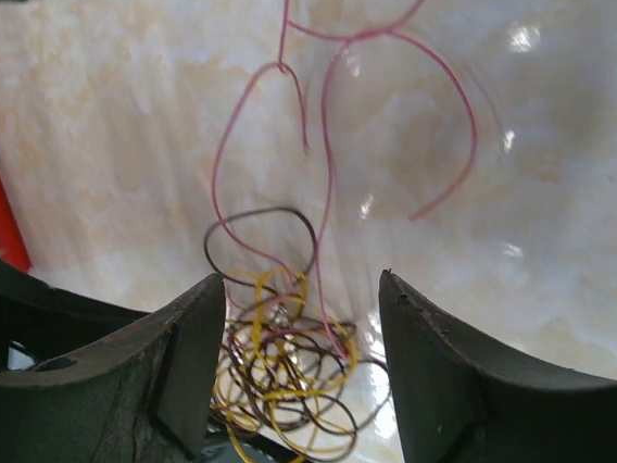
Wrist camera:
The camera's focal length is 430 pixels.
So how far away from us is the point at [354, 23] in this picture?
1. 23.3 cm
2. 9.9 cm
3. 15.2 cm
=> 3. 15.2 cm
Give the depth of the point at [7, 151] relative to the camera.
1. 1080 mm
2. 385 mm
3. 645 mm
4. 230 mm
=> 2. 385 mm
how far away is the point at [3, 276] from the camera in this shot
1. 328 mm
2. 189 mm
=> 2. 189 mm
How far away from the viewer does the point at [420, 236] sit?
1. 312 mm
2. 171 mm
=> 2. 171 mm
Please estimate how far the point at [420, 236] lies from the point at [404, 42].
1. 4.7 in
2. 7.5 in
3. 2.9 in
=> 3. 2.9 in
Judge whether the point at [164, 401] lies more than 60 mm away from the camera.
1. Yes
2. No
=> 1. Yes
